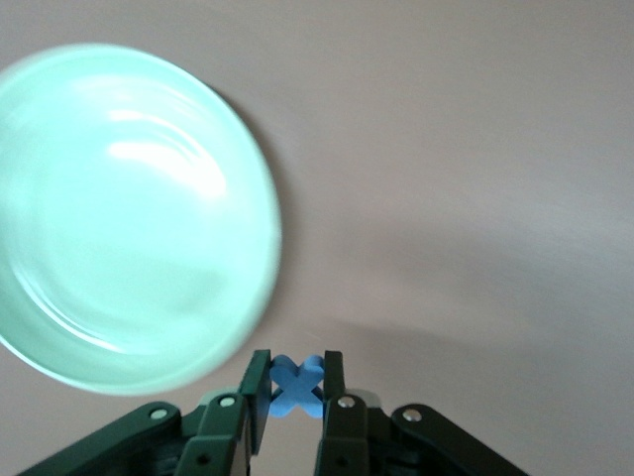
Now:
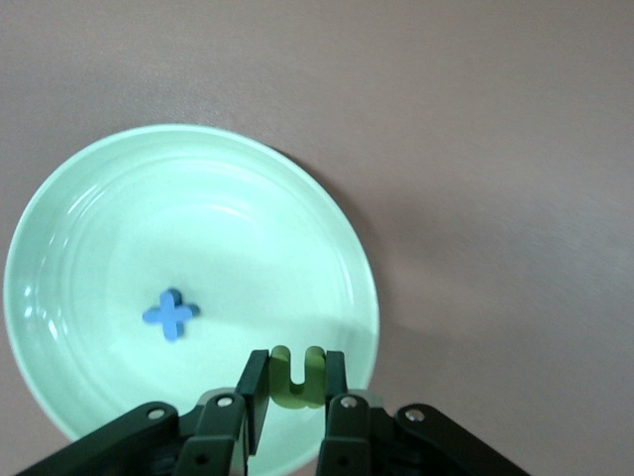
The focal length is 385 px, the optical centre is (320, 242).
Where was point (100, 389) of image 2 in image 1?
[37, 307]
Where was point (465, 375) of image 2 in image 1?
[373, 281]
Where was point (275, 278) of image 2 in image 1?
[193, 193]
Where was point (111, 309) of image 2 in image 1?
[47, 232]
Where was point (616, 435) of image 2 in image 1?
[518, 334]
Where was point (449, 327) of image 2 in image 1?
[355, 235]
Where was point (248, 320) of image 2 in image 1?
[170, 235]
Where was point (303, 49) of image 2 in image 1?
out of view
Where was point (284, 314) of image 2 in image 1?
[202, 227]
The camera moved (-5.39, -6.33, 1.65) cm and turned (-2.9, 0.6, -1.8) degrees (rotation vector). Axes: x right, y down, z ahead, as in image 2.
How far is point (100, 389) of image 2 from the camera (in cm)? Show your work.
Match in image 1: (37, 307)
Lens distortion: small
With the camera's turn undone = (37, 307) rotated by (2.9, -0.6, 1.8) degrees = (31, 279)
Shift in y = 279 - 389 = -110 px
Pixels from centre = 279 - 242 = 37 px
Depth = (focal length * move down - pixels from centre * move ahead) / shift = (385 * (-6.33) - 37 * 1.65) / (-110) = (-2437.05 - 61.05) / (-110) = -2498.1 / (-110) = 22.7 cm
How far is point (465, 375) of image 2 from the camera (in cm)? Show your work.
Match in image 1: (373, 281)
Lens distortion: small
With the camera's turn undone = (373, 281) rotated by (2.9, -0.6, 1.8) degrees = (368, 263)
Shift in y = 263 - 375 = -112 px
Pixels from centre = 263 - 242 = 21 px
Depth = (focal length * move down - pixels from centre * move ahead) / shift = (385 * (-6.33) - 21 * 1.65) / (-112) = (-2437.05 - 34.65) / (-112) = -2471.7 / (-112) = 22.1 cm
